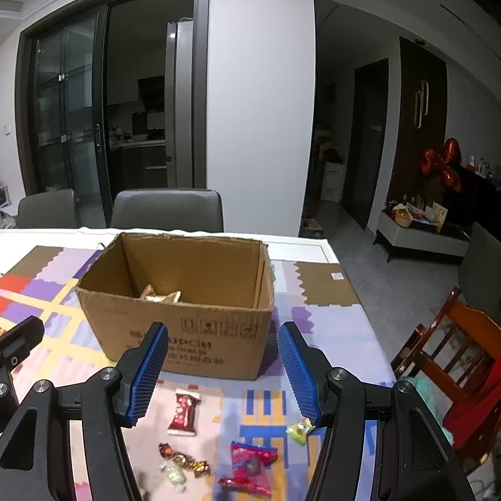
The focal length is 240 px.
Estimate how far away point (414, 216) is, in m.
1.657
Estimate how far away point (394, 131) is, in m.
1.640
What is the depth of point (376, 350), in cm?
33.9
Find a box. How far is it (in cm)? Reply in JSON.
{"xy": [218, 324], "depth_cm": 24.3}
